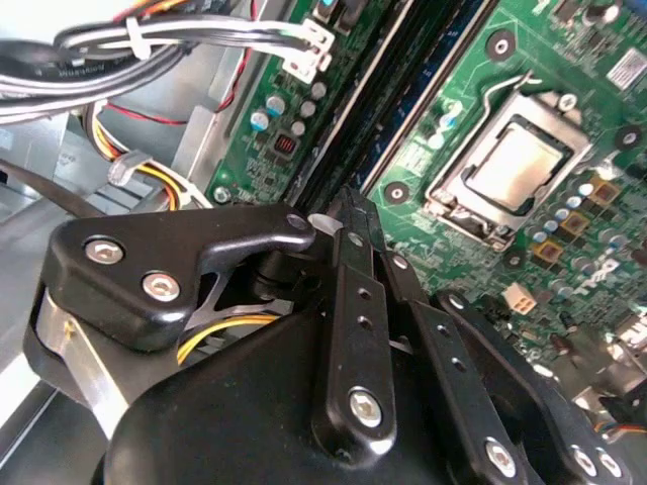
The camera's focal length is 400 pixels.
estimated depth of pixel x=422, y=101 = 15 cm
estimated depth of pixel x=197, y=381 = 6 cm
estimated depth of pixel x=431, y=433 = 7 cm
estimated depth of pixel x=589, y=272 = 21 cm
